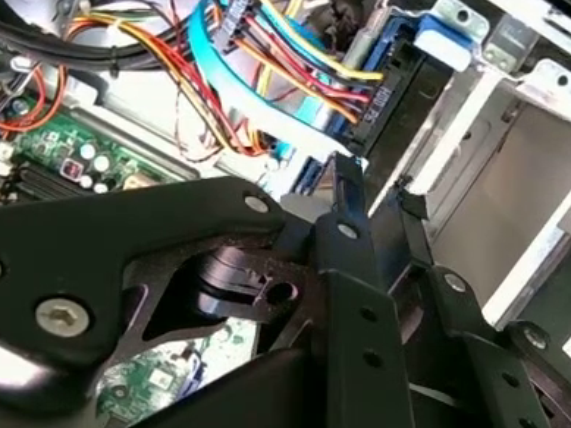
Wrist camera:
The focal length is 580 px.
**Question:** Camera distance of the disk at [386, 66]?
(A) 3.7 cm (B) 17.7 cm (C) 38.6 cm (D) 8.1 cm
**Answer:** (B) 17.7 cm

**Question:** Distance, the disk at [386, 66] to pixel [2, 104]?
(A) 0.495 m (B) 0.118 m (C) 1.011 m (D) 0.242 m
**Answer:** (D) 0.242 m

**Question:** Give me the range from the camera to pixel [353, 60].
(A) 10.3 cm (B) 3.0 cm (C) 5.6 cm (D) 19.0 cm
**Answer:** (D) 19.0 cm

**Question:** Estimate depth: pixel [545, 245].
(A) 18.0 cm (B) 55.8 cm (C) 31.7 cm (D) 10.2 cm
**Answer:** (A) 18.0 cm

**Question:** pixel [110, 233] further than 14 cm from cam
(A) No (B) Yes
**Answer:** (A) No

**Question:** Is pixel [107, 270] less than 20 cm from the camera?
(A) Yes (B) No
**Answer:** (A) Yes

